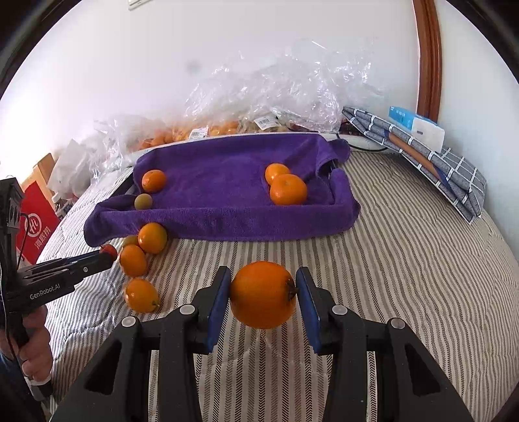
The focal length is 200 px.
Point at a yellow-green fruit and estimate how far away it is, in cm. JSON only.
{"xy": [143, 201], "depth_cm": 24.0}
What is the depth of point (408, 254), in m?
0.166
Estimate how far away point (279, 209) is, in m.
0.180
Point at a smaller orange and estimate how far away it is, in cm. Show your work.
Pixel: (274, 169)
Edges: (265, 177), (285, 165)
Size in the image = √((285 - 265)² + (177 - 165)²) = 23 px
Real size ≈ 2.9 cm
Distance from the camera = focal length · real size / size in the image = 200 · 2.9 / 23 = 25.2 cm
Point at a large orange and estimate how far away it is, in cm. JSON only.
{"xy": [262, 295], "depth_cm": 9.9}
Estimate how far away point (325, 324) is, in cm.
7.1
